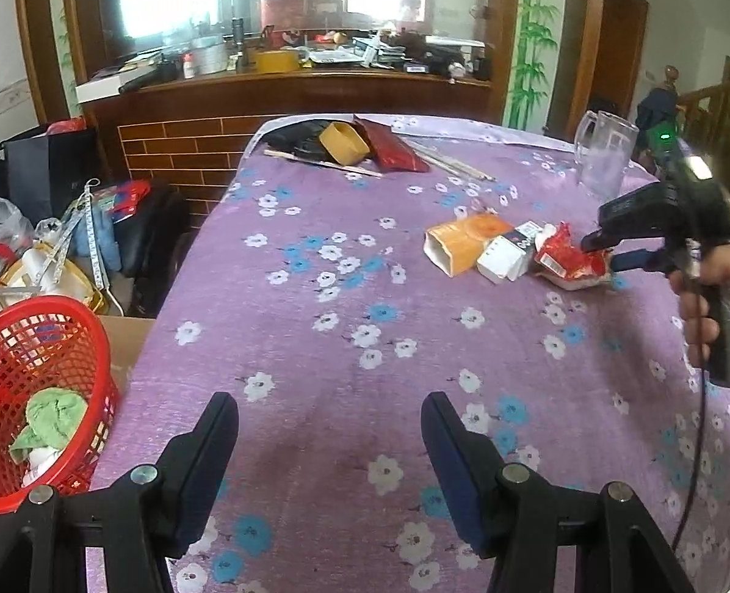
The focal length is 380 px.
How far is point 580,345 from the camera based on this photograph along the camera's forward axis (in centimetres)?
31.0

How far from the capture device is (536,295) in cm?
35.7

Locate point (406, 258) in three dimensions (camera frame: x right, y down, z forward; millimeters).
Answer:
(43, -40, 385)

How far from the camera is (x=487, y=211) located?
0.472 meters

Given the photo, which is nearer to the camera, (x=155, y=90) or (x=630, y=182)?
(x=630, y=182)

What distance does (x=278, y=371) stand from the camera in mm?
272

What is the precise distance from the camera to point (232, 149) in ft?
3.045

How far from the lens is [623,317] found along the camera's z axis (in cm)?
34.2

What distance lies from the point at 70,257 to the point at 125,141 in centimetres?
45.3

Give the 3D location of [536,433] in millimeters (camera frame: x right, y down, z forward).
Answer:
(129, 100, 244)

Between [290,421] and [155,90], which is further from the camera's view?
[155,90]

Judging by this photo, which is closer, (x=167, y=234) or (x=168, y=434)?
(x=168, y=434)

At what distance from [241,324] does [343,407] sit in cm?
11.4

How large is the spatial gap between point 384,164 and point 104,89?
0.889m

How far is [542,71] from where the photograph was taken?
35.50 inches

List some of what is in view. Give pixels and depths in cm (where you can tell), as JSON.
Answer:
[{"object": "red basket", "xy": [4, 377]}, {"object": "green cloth", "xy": [50, 419], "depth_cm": 26.0}]

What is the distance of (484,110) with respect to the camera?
87.6 centimetres

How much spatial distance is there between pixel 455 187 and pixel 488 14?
0.692 m
